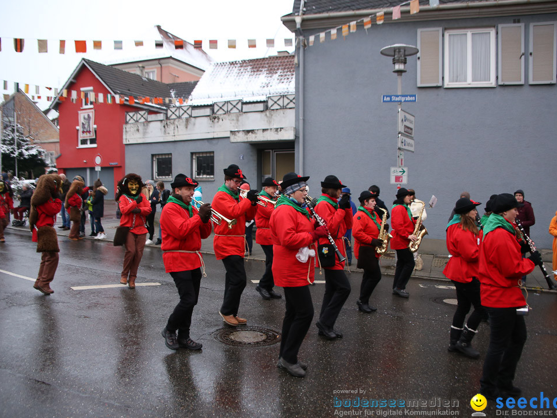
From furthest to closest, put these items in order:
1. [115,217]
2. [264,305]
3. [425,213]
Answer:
[115,217], [425,213], [264,305]

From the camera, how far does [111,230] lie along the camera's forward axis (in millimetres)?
16328

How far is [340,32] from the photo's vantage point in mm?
13854

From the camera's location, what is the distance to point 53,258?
24.2 ft

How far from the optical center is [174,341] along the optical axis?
4966 millimetres

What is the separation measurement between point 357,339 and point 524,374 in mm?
1809

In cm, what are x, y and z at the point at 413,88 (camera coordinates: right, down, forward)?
(409, -364, 1341)

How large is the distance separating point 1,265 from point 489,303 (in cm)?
950

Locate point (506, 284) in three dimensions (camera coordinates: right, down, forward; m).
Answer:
(1.98, 0.65, 3.83)

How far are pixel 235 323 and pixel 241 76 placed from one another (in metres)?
18.0

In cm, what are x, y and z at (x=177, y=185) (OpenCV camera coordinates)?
(-111, -26, 500)

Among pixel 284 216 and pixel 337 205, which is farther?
pixel 337 205

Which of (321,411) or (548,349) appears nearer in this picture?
(321,411)

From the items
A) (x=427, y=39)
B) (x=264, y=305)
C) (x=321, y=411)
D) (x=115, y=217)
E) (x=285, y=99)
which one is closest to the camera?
(x=321, y=411)

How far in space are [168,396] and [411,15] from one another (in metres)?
12.8

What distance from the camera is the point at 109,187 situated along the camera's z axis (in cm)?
2847

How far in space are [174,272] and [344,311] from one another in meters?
2.85

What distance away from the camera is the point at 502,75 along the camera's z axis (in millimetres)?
12726

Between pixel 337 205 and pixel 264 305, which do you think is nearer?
pixel 337 205

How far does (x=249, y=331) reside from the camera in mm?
5635

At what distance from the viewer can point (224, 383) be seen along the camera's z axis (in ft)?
13.7

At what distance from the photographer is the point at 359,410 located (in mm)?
3714

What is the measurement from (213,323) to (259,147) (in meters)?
11.7
